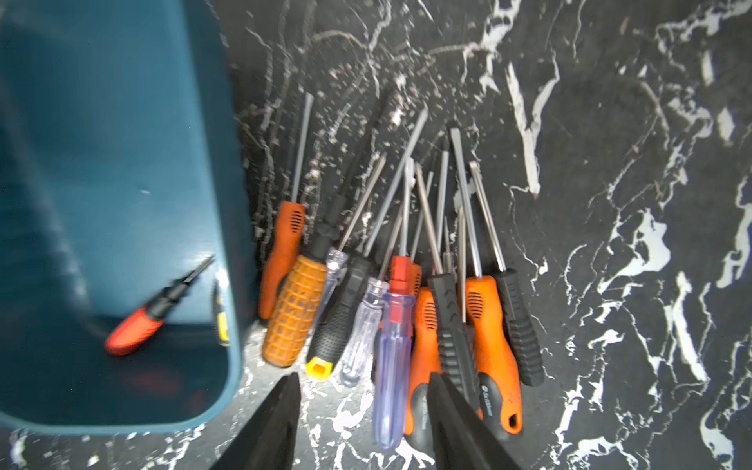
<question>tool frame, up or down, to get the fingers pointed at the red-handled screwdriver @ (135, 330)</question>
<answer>Down</answer>
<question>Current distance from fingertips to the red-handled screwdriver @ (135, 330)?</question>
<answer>About 8 inches</answer>
